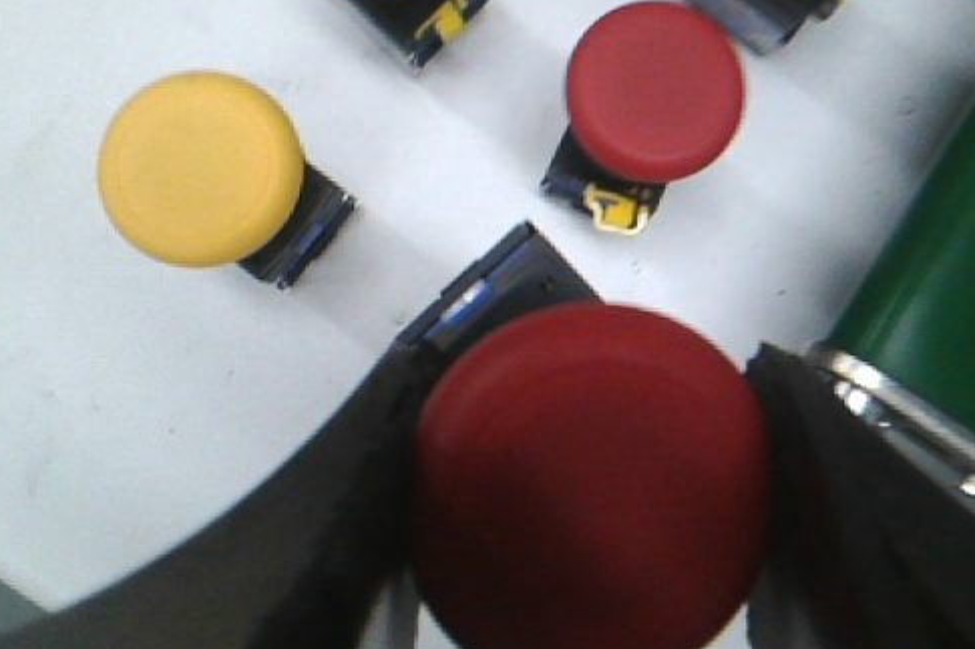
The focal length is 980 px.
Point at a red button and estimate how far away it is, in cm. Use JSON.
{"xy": [592, 445], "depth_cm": 10.4}
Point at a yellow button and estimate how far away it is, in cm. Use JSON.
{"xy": [202, 153], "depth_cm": 19.3}
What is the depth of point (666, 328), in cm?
11.0
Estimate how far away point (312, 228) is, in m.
0.235
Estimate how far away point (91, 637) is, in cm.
6.3
